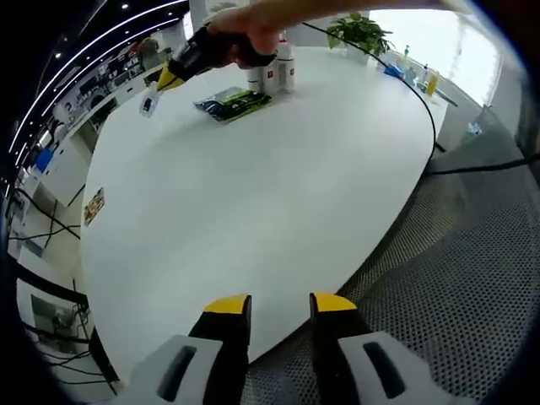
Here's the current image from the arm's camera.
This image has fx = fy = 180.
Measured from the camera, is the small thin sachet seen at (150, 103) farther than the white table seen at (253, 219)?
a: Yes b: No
a

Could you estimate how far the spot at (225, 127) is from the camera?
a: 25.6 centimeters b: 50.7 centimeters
a

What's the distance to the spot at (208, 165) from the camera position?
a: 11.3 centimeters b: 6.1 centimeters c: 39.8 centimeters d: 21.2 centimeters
d

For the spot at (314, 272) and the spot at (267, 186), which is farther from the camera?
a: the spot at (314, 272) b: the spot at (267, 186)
b

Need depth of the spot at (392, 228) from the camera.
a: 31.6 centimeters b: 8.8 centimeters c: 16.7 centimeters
c

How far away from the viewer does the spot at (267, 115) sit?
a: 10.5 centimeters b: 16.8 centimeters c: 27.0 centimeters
c

